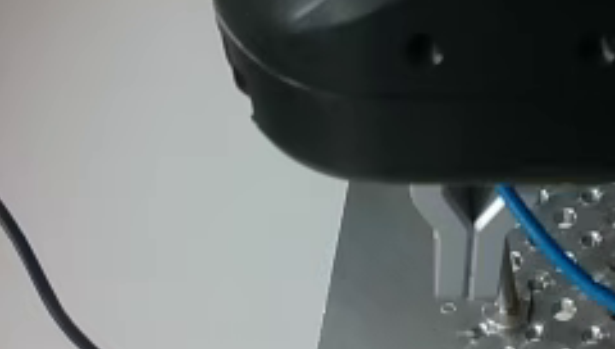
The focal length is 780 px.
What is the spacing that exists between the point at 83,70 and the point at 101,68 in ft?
0.04

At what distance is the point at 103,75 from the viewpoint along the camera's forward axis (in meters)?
0.45

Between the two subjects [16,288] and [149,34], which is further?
[149,34]

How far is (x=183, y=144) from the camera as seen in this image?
39.8 centimetres

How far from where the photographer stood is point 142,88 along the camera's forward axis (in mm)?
430

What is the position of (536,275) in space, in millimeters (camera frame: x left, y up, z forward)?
(-86, -38, 285)

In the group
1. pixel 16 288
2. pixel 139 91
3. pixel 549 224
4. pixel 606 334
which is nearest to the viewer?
pixel 606 334

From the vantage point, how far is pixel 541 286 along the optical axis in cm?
28.5

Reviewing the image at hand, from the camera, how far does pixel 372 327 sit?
29.3 cm

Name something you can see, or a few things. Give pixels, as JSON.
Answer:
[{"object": "dark wire", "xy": [47, 296]}, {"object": "small peg", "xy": [508, 288]}]

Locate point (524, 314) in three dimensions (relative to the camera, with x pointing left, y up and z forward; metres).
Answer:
(-0.079, -0.051, 0.275)

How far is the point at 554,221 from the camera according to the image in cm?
29.6

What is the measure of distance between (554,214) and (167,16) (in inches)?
10.15

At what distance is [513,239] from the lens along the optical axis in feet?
0.98

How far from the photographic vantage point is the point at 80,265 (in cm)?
37.3

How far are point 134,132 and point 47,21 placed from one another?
0.12 m

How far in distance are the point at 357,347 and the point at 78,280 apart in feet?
0.48
